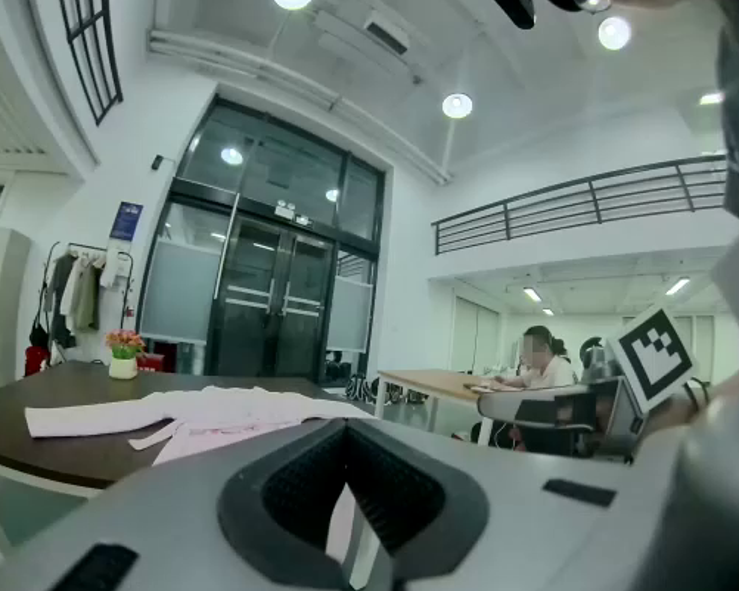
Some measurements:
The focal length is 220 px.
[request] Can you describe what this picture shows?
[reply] A wide-angle view past a dark gripper shows a pale garment spread on a dark table in a high-ceilinged white room, with tall glass doors behind and a person seated at another table.
[request] Need depth of the garment at (235, 408) from the camera. I need it in feet. No need to be exact. Tell me briefly.
[reply] Around 2 feet.
[request] If I'm looking through this camera, how far away is the spot at (160, 299)? I need it in feet. No need to be exact. Tell me briefly.
[reply] Roughly 7 feet from the viewpoint.
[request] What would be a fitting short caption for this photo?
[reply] Robot gripper facing a garment-covered table
[request] The spot at (505, 211) is how far from the camera? I need it in feet. No need to be exact. Tell me briefly.
[reply] I'd say 12 feet.
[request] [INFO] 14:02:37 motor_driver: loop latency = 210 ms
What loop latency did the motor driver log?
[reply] The motor driver logged a loop latency of 210 ms.
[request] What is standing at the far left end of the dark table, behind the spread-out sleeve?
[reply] A small pot of flowers
